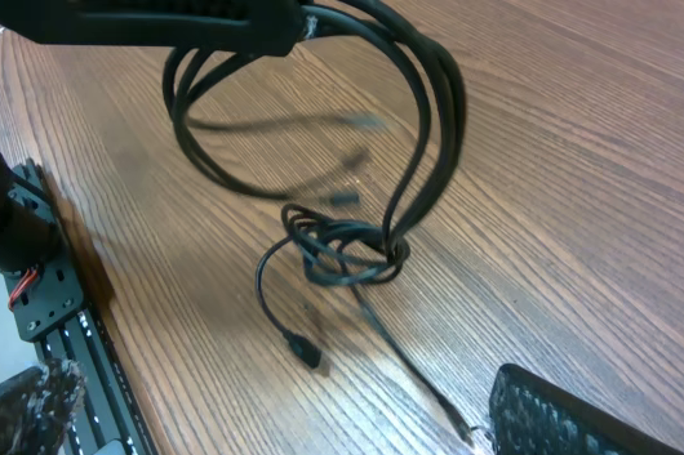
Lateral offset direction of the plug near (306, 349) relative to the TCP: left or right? Right
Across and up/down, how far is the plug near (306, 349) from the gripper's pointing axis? Right: 0.5 inches; down: 6.5 inches
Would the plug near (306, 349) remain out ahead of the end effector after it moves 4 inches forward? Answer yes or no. Yes
